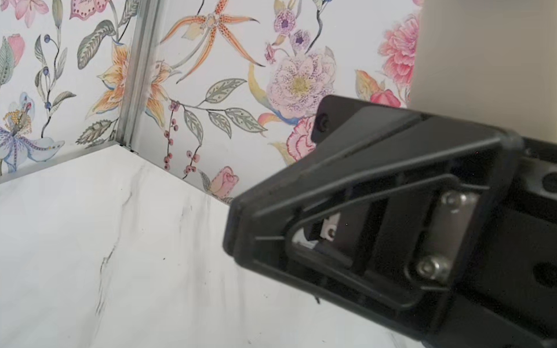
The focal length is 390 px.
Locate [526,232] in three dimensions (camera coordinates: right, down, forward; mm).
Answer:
(70, 17, 136)

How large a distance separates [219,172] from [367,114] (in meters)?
0.678

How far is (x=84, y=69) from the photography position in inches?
25.73

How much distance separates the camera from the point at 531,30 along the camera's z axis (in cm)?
13.9

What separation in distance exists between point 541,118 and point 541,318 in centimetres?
5.7

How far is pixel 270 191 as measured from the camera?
0.107 metres

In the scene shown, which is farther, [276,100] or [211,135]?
[211,135]

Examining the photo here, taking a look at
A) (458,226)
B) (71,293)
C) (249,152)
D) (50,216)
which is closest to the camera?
(458,226)

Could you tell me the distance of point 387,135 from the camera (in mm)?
134

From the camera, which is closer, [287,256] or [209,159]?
[287,256]

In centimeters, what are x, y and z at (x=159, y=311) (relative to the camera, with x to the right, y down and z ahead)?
(-14.2, 15.4, 43.9)

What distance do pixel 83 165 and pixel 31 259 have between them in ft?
0.854

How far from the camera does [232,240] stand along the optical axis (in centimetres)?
10.1

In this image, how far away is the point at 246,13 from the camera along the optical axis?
72.3cm

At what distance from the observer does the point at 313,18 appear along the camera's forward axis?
0.700 m

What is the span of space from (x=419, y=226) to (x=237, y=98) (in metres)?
0.659

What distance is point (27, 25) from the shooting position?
0.510 meters

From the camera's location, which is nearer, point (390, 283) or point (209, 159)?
point (390, 283)

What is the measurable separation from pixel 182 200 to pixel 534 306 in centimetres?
59.8

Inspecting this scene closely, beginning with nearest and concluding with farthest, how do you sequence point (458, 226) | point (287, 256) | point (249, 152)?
1. point (287, 256)
2. point (458, 226)
3. point (249, 152)

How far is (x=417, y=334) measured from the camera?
0.457 feet

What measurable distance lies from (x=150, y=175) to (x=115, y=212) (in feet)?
0.495

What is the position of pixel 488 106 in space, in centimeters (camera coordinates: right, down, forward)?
(6.8, -2.1, 15.5)
